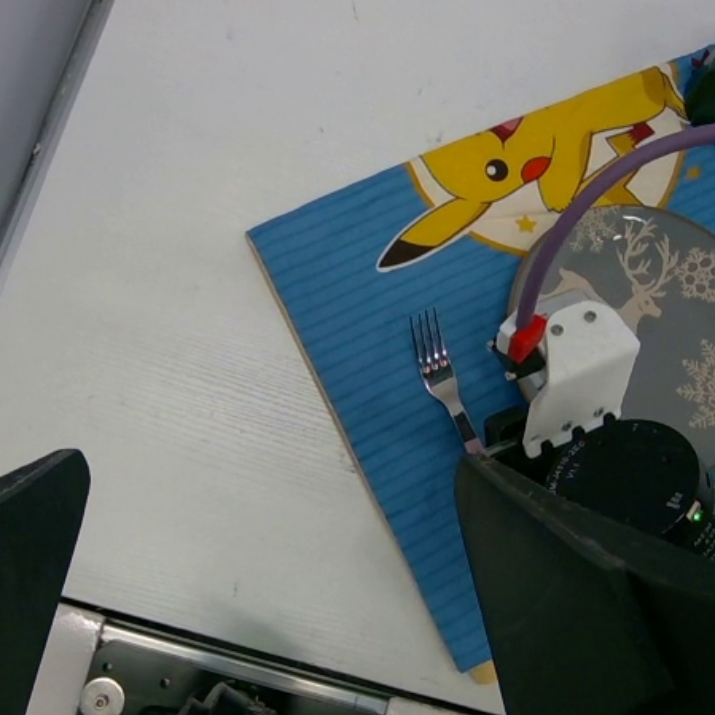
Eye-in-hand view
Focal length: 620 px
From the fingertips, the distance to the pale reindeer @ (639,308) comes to 43.4 cm.
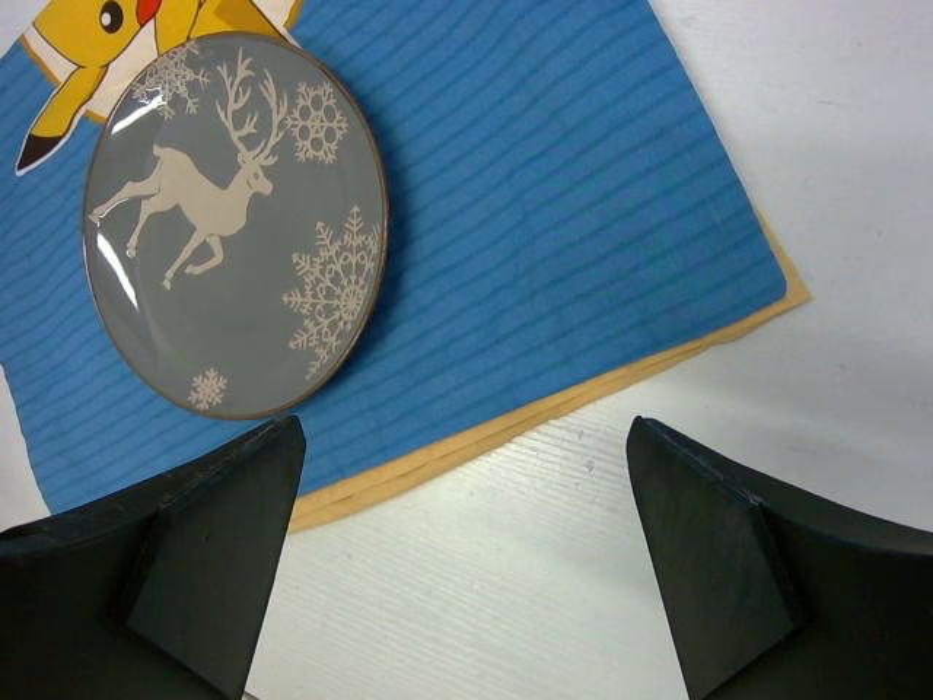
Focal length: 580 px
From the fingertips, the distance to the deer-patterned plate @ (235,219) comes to 24.5 cm.
